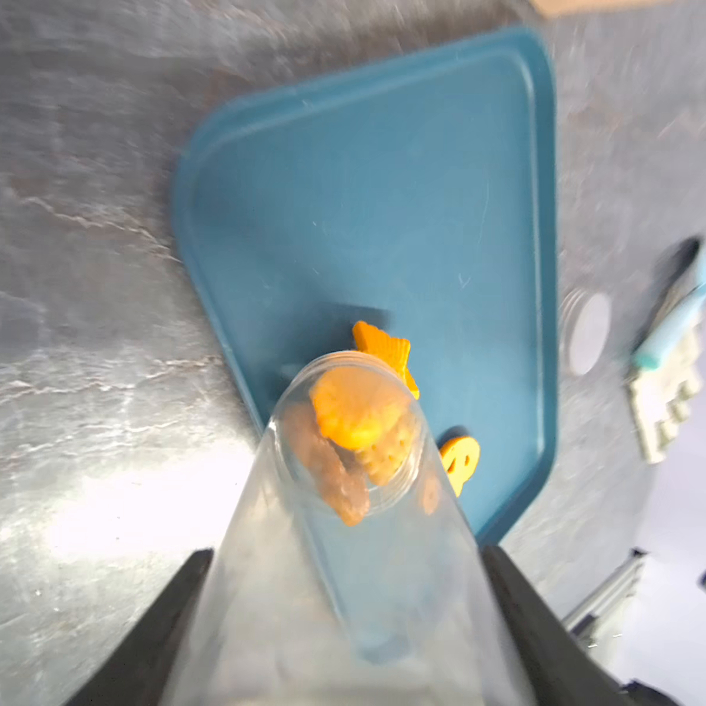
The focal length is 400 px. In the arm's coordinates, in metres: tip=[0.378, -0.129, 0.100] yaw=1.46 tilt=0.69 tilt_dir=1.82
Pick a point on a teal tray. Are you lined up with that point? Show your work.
Teal tray: pixel (364, 197)
Where the gripper would land if lowered straight down: (213, 443)
Offset right in the image: about 0.071 m
Offset up in the image: about 0.089 m
Image right, in the arm's axes = (cos(yaw), sin(yaw)) = (cos(1.46), sin(1.46)) = (0.111, 0.994)
Image up, in the arm's axes = (-sin(yaw), cos(yaw)) = (-0.994, 0.111)
Move = offset right * image right + offset up * image up = 0.071 * (0.111, 0.994) + 0.089 * (-0.994, 0.111) = (-0.081, 0.080) m
Target = tip + move = (0.378, -0.129) + (-0.081, 0.080) = (0.297, -0.049) m
Distance to move = sqrt((-0.081)^2 + 0.080^2) = 0.114 m
Lined up (within 0.02 m)? 0.114 >= 0.02, so no
